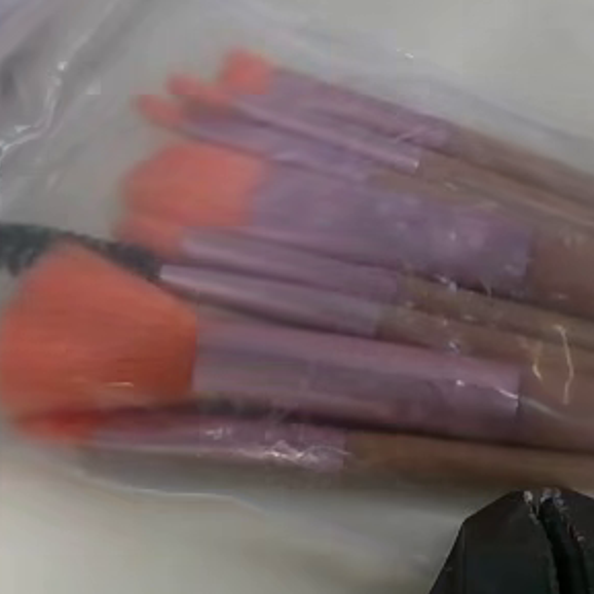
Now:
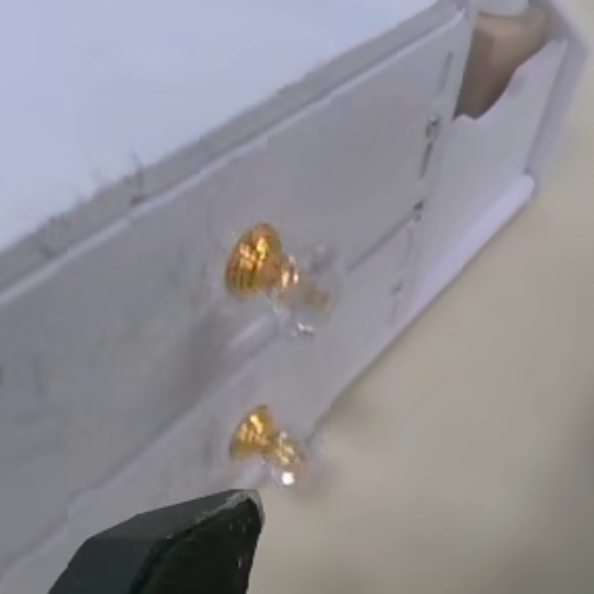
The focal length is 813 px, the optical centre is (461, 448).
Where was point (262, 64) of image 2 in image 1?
out of view
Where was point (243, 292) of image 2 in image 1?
out of view
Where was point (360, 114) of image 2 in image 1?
out of view
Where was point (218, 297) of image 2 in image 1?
out of view
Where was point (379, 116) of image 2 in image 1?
out of view
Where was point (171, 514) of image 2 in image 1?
on the gripper
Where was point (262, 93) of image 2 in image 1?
out of view
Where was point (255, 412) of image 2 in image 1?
out of view
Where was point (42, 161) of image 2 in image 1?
out of view
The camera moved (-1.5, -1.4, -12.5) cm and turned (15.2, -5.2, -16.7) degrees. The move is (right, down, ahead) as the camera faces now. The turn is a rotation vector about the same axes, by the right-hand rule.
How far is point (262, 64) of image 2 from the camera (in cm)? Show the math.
Same point in image 1: out of view, so can't triangulate
Estimated depth ≈ 13.8 cm
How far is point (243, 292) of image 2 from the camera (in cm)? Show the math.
Same point in image 1: out of view, so can't triangulate
Estimated depth ≈ 15.2 cm
